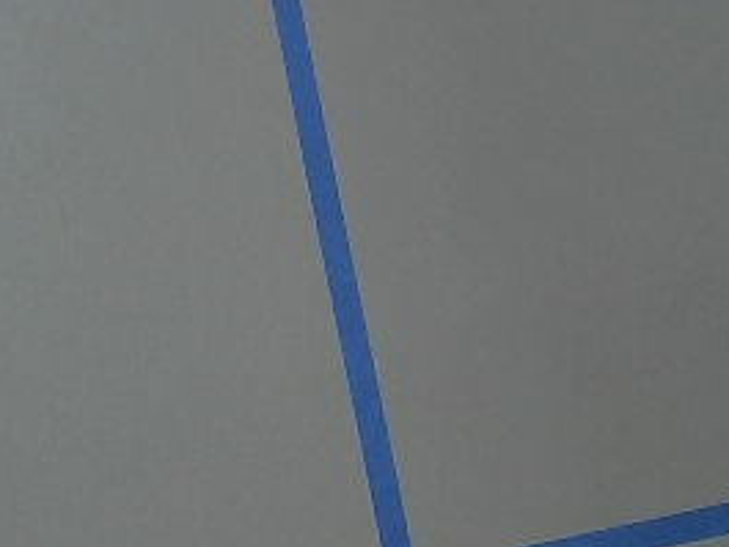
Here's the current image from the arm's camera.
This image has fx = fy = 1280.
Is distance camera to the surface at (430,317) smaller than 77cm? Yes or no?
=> Yes
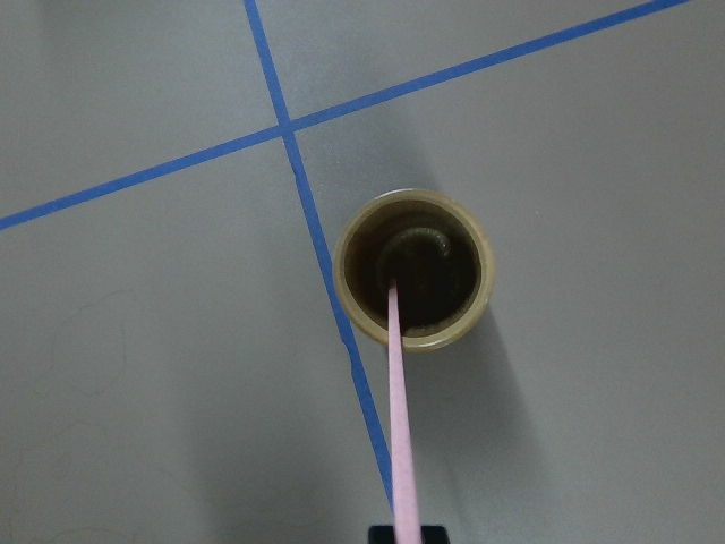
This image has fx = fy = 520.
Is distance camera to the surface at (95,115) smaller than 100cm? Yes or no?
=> Yes
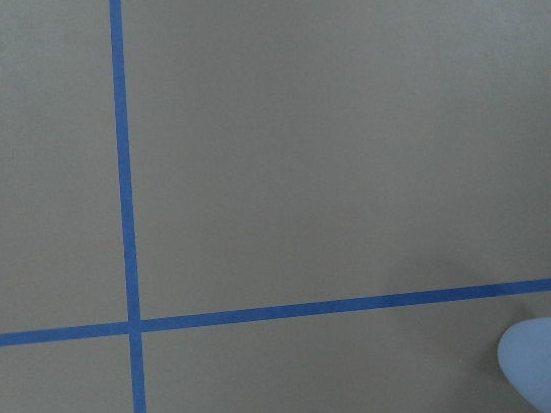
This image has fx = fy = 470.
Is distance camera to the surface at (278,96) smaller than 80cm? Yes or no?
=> Yes
